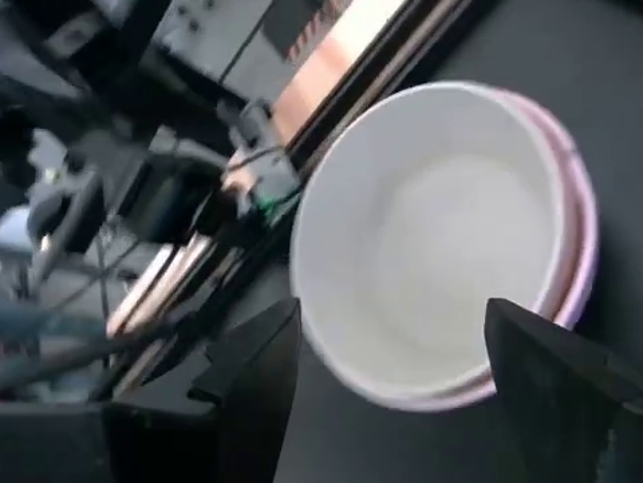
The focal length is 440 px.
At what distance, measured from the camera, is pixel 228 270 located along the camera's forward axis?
1.599 feet

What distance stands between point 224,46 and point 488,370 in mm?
2825

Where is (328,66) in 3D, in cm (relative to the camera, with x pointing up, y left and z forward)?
(19.8, -0.9, 49.1)

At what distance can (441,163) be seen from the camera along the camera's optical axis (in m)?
0.260

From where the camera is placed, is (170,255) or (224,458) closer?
(224,458)

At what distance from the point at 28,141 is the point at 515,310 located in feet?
0.837

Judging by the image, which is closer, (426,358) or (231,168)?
(426,358)

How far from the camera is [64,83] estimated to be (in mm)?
215

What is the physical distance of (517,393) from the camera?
3.37 inches

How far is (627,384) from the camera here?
0.059m

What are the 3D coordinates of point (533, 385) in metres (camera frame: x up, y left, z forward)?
(-0.027, -0.040, 0.079)

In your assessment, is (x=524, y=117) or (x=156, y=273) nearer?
(x=524, y=117)

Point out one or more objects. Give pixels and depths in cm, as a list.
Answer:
- pink bowl (583,201): 18.5 cm

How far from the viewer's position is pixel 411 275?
273 mm

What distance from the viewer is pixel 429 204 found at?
27.1 cm

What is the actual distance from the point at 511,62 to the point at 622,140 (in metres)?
0.113

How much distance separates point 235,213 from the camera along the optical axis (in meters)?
0.445

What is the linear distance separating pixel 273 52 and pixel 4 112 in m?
2.229
